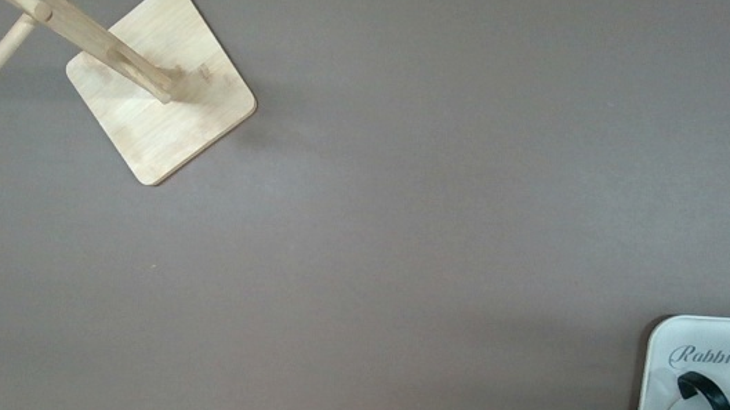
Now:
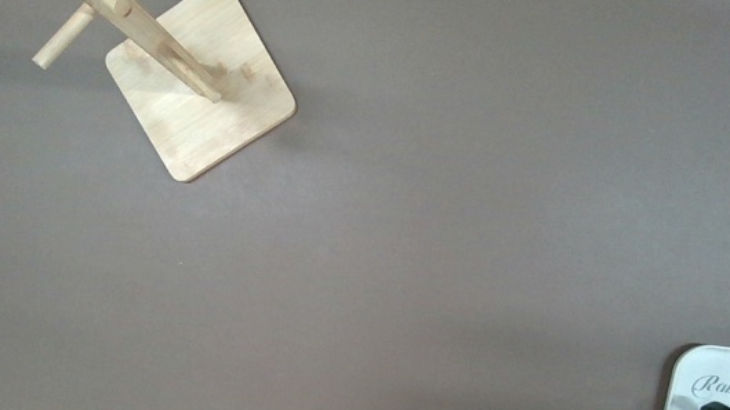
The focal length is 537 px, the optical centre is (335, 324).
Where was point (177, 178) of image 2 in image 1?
[144, 182]
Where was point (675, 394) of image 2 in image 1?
[652, 366]
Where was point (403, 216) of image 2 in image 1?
[370, 205]
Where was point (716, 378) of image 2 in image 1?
[693, 348]
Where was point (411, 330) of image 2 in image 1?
[386, 319]
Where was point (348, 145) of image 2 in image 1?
[310, 139]
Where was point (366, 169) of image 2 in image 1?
[330, 161]
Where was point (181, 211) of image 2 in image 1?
[150, 215]
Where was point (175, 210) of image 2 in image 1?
[145, 214]
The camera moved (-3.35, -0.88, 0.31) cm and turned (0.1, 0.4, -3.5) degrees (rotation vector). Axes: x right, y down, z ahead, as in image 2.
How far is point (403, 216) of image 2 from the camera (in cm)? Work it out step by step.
Match in image 1: (370, 205)
Lens distortion: small
Corrected for the turn = (370, 205) rotated by (-0.1, -0.4, 3.5) degrees = (373, 208)
Disparity in x = 373 - 403 = -30 px
Pixels from centre = 373 - 335 = 38 px
Depth = (focal length · move right - pixels from centre · move ahead) / disparity = (537 · (-3.35) - 38 · 0.31) / (-30) = (-1798.95 - 11.78) / (-30) = -1810.73 / (-30) = 60.4 cm
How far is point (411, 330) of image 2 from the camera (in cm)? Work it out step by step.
Match in image 1: (386, 319)
Lens distortion: small
Corrected for the turn = (386, 319) rotated by (-0.1, -0.4, 3.5) degrees = (382, 323)
Disparity in x = 382 - 411 = -29 px
Pixels from centre = 382 - 335 = 47 px
Depth = (focal length · move right - pixels from centre · move ahead) / disparity = (537 · (-3.35) - 47 · 0.31) / (-29) = (-1798.95 - 14.57) / (-29) = -1813.52 / (-29) = 62.5 cm
